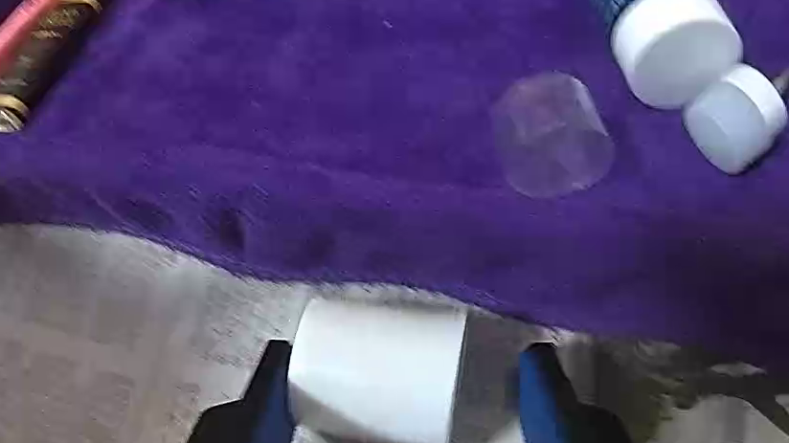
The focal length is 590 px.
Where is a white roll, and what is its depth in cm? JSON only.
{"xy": [373, 369], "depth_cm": 10.4}
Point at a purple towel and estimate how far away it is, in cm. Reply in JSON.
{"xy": [288, 123], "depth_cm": 16.5}
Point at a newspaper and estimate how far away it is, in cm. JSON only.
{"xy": [740, 422], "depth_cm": 11.4}
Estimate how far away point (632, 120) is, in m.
0.158
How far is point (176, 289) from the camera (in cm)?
14.3
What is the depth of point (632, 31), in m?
0.144
